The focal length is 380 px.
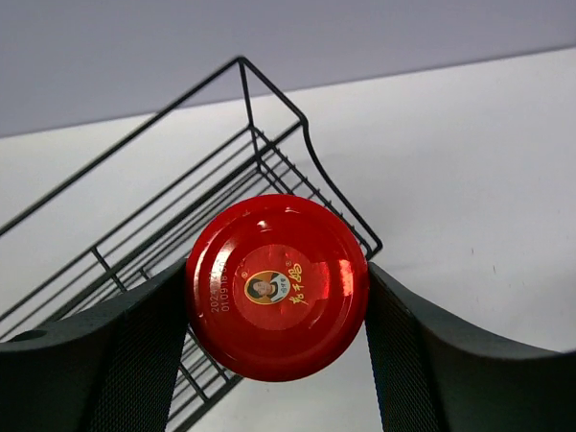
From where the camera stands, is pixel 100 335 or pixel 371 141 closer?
pixel 100 335

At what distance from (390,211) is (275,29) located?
0.282 metres

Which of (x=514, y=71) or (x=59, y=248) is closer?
(x=59, y=248)

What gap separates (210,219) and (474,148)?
40.2cm

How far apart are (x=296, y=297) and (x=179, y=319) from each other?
0.131ft

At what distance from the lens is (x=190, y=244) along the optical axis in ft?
1.680

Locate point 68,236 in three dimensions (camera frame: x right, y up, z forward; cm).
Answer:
(-30.2, -2.8, 51.4)

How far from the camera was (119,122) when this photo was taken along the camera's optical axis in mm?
566

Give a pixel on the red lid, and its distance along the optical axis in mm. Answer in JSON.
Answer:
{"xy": [277, 286], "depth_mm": 127}

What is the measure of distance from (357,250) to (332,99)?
491 mm

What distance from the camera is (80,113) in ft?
1.766

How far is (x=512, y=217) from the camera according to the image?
0.525 metres

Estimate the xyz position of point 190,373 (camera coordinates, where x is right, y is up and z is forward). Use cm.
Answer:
(-12.1, -19.6, 46.1)

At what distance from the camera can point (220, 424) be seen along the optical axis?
449 mm

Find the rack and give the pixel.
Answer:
(159,238)

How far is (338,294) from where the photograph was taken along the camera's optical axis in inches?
4.94

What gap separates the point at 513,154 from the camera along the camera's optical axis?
55.3 cm

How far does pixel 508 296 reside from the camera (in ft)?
1.619

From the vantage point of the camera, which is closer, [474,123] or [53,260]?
[53,260]
